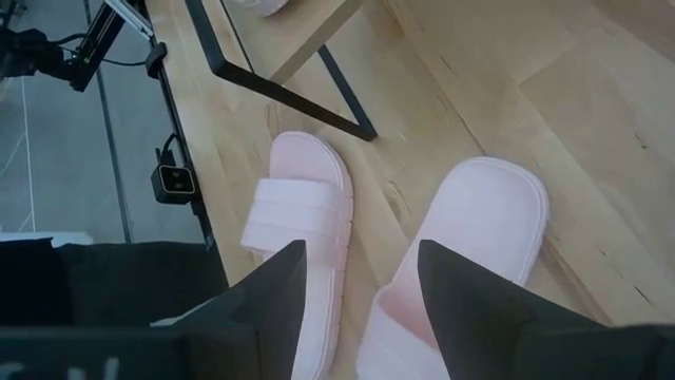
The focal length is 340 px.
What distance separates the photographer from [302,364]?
31.7cm

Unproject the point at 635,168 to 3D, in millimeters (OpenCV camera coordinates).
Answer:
(188, -14, 214)

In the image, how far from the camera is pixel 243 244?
0.33 metres

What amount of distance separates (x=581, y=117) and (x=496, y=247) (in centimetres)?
10.6

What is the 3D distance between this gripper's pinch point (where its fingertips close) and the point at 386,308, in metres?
0.16

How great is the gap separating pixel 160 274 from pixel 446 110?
1.892 ft

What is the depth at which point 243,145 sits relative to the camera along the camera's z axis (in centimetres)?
43.3

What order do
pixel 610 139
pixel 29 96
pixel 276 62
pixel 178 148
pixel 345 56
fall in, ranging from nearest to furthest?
1. pixel 276 62
2. pixel 610 139
3. pixel 345 56
4. pixel 178 148
5. pixel 29 96

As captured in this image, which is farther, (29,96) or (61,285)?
(29,96)

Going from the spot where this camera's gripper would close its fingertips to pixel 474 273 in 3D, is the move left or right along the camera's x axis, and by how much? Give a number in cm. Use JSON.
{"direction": "right", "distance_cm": 2.2}

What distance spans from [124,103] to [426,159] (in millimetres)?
2738

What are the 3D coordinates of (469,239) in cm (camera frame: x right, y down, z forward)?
(9.3, 3.4, 24.2)

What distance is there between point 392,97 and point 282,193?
0.14 m

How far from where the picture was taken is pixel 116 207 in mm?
2356

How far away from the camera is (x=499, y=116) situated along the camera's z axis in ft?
0.86

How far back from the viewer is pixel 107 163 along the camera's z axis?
2497mm

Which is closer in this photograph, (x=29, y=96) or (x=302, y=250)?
(x=302, y=250)

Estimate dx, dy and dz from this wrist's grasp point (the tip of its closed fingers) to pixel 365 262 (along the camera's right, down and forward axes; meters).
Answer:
(0.015, 0.048, 0.209)

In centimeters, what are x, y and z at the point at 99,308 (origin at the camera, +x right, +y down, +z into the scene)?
(-37.3, 18.5, 53.3)

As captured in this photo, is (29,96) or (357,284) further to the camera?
(29,96)

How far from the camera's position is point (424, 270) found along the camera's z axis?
100 mm

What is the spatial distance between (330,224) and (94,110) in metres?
3.16

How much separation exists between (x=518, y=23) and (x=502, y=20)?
0.01 metres

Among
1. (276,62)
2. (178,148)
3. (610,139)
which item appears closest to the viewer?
(276,62)

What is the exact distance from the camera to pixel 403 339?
0.23m

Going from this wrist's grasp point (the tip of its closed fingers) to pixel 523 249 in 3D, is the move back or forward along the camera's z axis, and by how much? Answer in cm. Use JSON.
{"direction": "forward", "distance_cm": 11.1}

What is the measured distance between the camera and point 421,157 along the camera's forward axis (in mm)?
296
